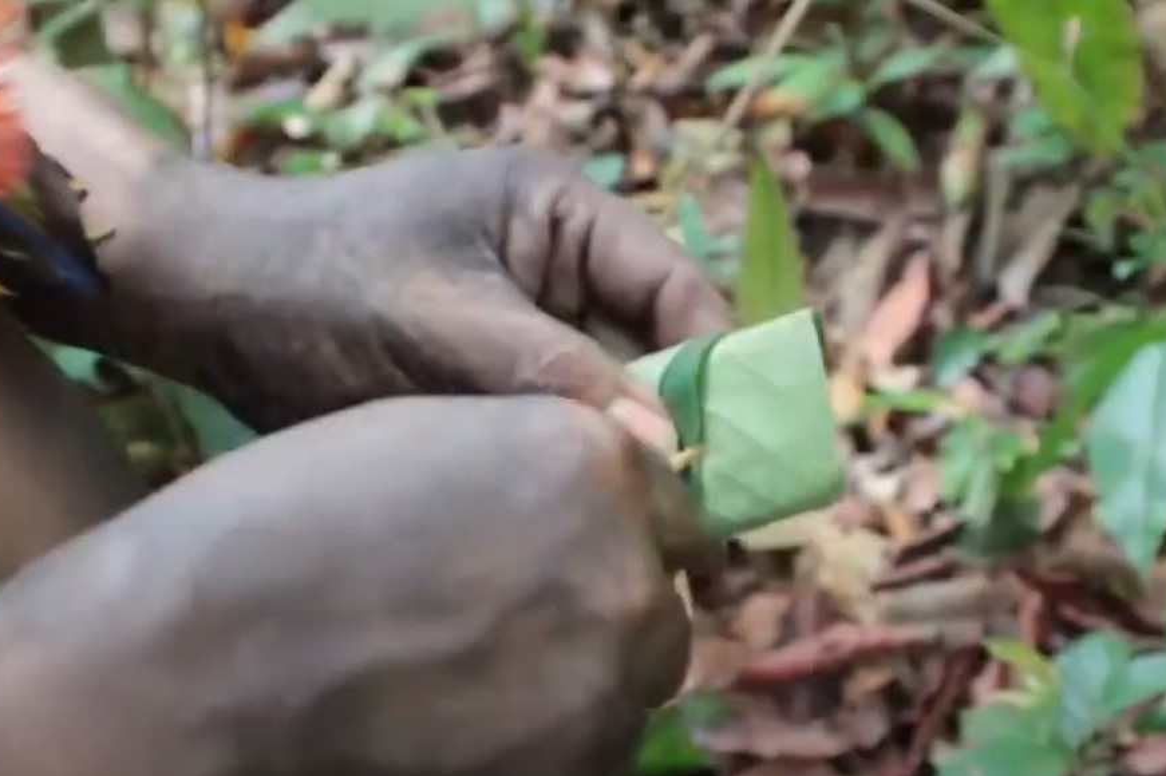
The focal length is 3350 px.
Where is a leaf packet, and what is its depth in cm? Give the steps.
Position in the image: (753, 420)
Edge pixels: (727, 332), (778, 519)
Span in the image = √((778 - 727)² + (519 - 332)²) = 194 px
Real span ≈ 4.0 cm
Depth = focal length × real span / span in the image = 3350 × 4.0 / 194 = 69.1 cm
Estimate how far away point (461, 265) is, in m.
0.77
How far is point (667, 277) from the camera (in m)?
0.77
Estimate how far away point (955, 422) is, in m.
1.00
